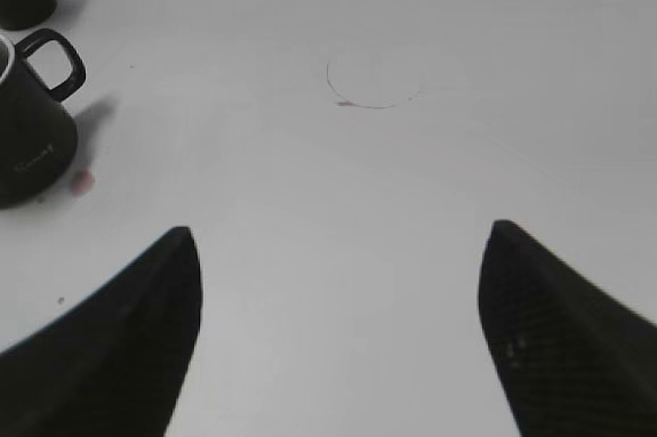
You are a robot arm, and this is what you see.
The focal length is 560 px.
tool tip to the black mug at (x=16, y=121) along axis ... 22.8 cm.
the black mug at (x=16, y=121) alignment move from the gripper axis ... Left by 19.5 cm / down by 5.2 cm.
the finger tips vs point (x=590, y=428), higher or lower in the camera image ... Higher.
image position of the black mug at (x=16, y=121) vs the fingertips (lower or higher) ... Higher.
